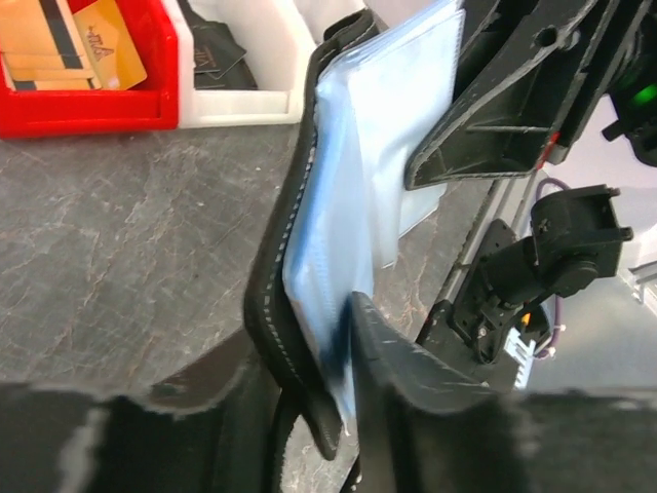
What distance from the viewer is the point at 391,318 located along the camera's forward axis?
416 millimetres

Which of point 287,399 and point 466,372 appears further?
point 466,372

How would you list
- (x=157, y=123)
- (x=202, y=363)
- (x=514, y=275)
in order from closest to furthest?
(x=202, y=363) < (x=157, y=123) < (x=514, y=275)

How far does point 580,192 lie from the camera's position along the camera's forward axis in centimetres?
42.4

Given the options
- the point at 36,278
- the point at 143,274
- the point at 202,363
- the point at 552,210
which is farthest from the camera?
the point at 552,210

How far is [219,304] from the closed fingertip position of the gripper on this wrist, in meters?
0.20

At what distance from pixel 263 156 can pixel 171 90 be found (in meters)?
0.11

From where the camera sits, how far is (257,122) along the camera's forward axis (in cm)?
39.4

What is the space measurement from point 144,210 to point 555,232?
36.0cm

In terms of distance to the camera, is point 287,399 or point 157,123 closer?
point 287,399

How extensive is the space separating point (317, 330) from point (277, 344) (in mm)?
15

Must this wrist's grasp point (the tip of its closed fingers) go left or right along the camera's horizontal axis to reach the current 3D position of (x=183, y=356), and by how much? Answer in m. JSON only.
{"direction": "left", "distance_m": 0.095}

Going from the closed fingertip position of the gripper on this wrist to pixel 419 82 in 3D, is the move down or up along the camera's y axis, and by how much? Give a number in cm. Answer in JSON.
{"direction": "up", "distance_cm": 7.7}

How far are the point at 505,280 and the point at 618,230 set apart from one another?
12.0 centimetres

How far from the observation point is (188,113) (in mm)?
346

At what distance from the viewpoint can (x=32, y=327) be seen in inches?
10.28

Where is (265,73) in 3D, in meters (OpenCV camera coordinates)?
(-0.062, -0.168, 0.430)

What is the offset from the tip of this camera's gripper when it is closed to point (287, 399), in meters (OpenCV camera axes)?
(-0.005, 0.015, -0.050)

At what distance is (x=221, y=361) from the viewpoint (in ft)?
0.29

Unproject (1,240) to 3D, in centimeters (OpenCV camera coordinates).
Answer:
(-20.5, -0.4, 27.2)

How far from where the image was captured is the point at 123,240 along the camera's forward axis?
12.32 inches

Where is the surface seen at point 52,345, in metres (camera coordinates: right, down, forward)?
(-0.166, 0.060, 0.263)

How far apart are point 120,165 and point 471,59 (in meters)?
0.26

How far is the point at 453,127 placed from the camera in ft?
0.59

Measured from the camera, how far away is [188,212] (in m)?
0.35

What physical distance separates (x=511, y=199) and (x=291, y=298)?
2.001 feet

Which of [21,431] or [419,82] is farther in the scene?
[419,82]
